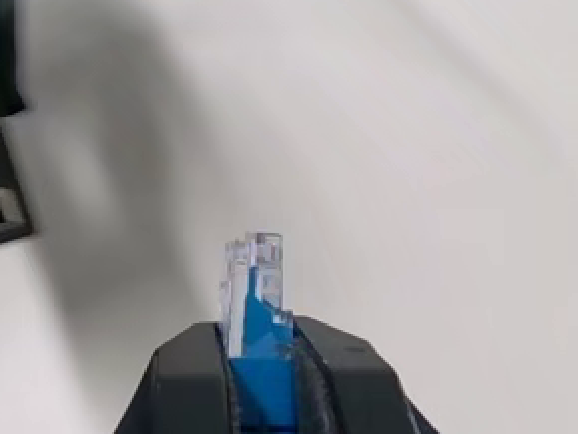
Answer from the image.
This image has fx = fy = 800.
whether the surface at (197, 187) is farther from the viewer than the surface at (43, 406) Yes
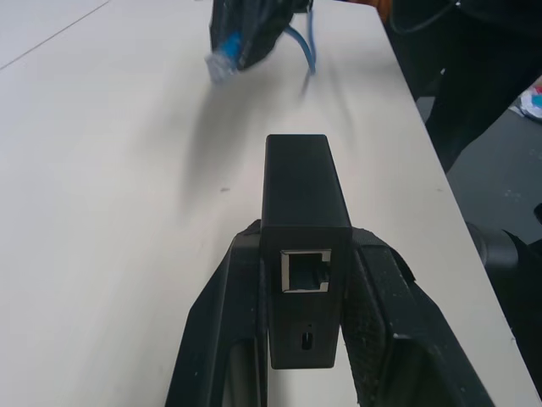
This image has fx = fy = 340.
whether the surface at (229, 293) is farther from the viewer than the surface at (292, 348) No
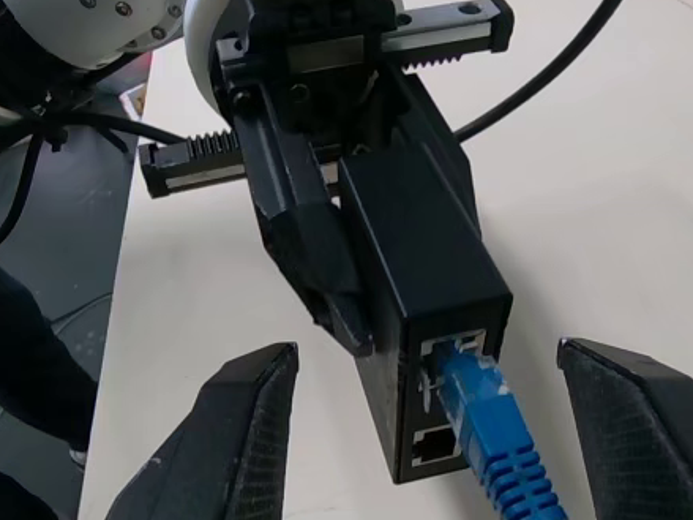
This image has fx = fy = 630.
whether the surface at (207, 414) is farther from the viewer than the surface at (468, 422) No
